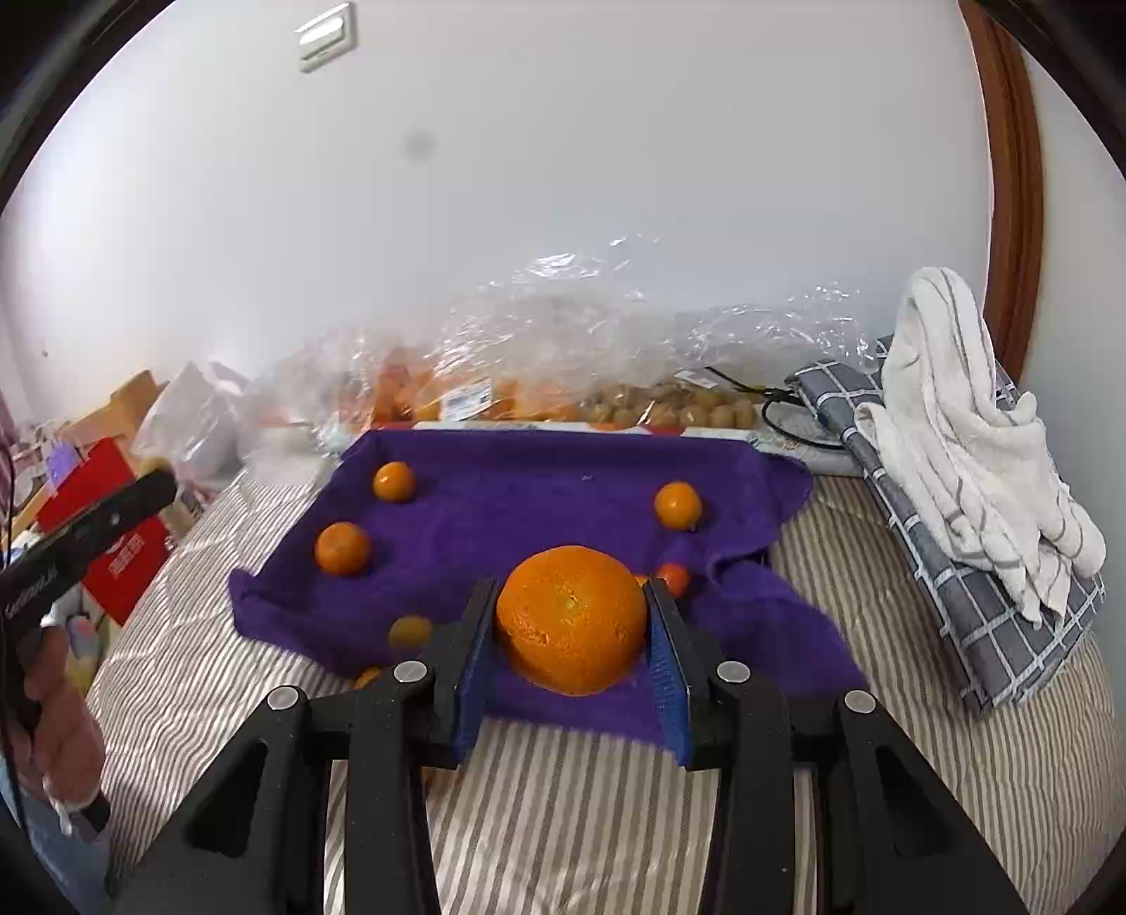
the white towel located at [932, 379] vs the striped cover located at [549, 821] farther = the white towel
the large orange located at [568, 608] camera depth = 0.098 m
the large orange located at [568, 608] physical width = 0.037 m
